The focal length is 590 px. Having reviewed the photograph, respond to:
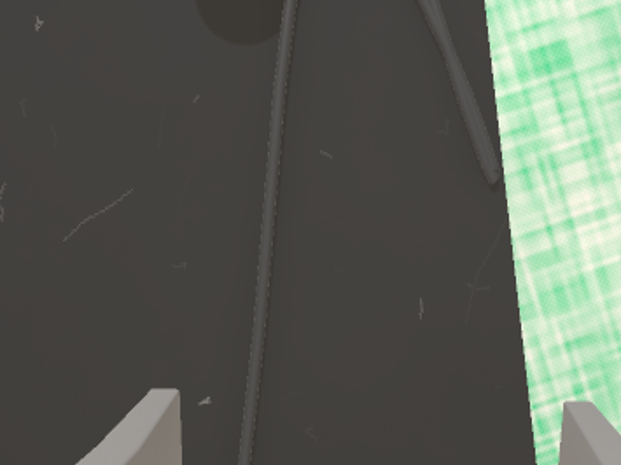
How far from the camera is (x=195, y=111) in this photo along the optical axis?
21.1 centimetres

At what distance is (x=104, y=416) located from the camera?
0.23 m

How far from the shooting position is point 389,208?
0.694ft

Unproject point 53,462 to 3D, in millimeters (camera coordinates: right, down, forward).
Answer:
(-93, 84, 230)

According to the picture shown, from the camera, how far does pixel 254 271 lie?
0.712 ft

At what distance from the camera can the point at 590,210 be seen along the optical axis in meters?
0.21

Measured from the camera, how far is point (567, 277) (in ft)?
0.69

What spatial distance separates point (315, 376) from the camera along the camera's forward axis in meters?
0.22

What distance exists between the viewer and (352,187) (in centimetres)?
21.1

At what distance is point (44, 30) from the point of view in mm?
211
